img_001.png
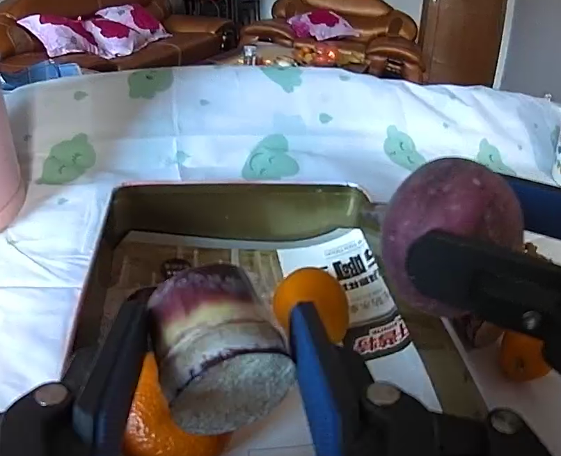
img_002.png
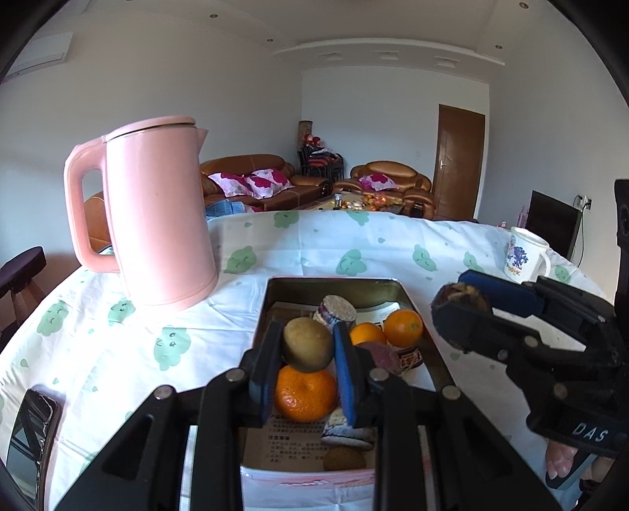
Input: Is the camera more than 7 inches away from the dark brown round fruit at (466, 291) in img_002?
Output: No.
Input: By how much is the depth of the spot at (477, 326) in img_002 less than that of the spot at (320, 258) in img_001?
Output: 7.0 inches.
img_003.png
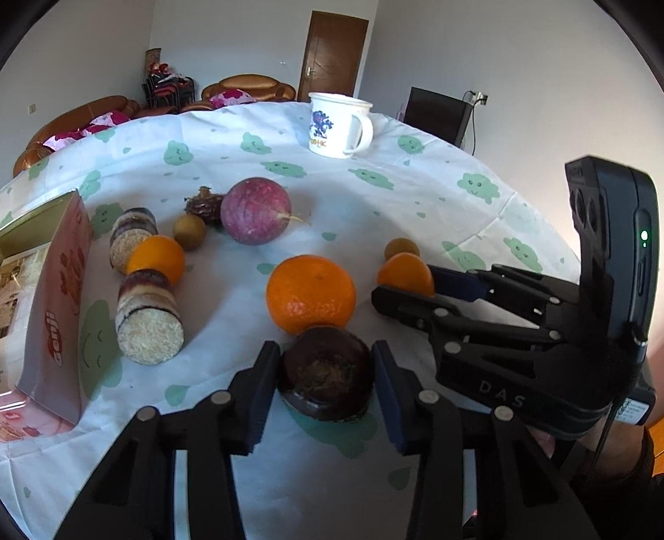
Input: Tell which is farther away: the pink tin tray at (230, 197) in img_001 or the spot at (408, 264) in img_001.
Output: The pink tin tray at (230, 197) in img_001.
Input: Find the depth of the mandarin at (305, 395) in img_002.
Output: 5.7 inches.
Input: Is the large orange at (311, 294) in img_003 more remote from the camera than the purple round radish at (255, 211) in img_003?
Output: No.
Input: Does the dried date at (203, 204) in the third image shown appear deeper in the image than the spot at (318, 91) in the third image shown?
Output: No.
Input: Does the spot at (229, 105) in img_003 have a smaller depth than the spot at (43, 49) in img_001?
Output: No.
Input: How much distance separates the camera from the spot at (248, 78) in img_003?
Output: 111.4 inches.
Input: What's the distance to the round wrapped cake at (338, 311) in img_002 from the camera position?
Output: 8.7 inches.
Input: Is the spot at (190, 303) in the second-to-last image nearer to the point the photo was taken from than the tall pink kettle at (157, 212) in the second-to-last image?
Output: No.
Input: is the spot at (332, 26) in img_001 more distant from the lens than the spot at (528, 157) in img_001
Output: Yes.
